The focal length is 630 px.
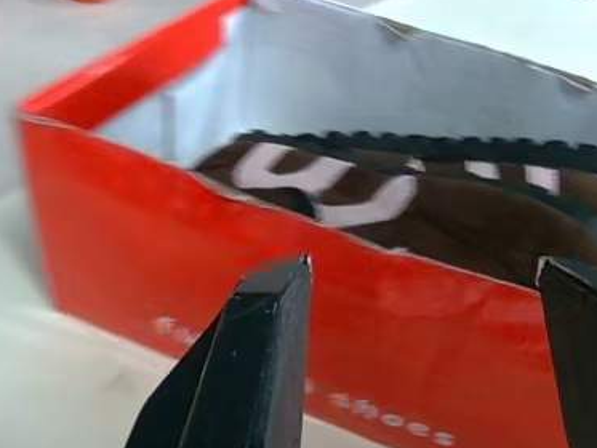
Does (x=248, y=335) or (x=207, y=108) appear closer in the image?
(x=248, y=335)

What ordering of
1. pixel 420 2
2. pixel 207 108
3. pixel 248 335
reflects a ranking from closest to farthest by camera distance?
1. pixel 248 335
2. pixel 207 108
3. pixel 420 2

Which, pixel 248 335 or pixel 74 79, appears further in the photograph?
pixel 74 79

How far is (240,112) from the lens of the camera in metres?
0.29

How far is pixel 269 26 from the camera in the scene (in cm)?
27.4

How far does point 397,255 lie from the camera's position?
6.15 inches

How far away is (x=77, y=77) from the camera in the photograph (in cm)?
20.8

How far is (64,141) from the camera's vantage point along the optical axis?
0.18 metres

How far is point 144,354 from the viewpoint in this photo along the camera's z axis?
220 mm

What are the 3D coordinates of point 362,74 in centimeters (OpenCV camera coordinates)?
(2.7, -6.2, 26.5)

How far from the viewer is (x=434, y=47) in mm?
249

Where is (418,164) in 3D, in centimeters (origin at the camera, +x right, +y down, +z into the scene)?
(4.6, -2.2, 23.6)

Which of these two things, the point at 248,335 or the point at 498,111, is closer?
the point at 248,335

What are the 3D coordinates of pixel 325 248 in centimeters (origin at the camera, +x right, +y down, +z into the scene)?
(0.7, 0.7, 16.4)

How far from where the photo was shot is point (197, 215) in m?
0.18

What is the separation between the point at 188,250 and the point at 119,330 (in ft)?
0.18

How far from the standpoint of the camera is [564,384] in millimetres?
88

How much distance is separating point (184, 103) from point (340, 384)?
5.05 inches

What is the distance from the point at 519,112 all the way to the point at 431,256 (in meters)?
0.08

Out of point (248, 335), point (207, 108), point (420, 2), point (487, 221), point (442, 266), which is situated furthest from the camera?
point (420, 2)

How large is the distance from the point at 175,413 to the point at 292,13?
228mm

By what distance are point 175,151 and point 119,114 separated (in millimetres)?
34

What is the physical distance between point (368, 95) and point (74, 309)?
0.465ft
